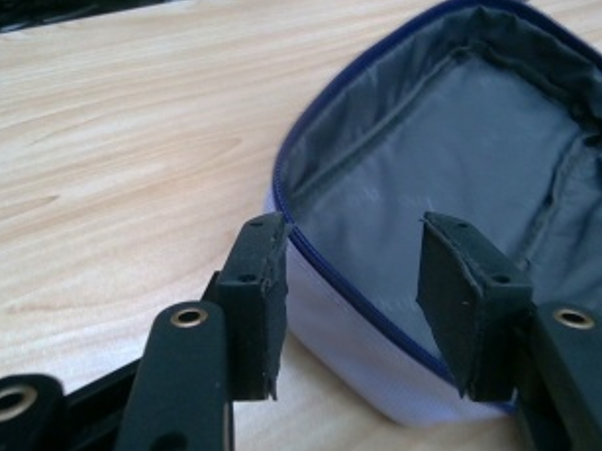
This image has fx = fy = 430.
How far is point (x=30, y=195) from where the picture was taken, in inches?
8.5 inches or so.
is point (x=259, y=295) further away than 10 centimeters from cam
No
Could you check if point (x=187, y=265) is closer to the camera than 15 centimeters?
No
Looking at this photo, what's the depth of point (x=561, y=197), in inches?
The camera is 8.2 inches from point (x=561, y=197).
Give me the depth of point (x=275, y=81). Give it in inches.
Roughly 10.7 inches.
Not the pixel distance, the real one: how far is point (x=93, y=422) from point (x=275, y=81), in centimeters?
I get 24.3 centimeters.
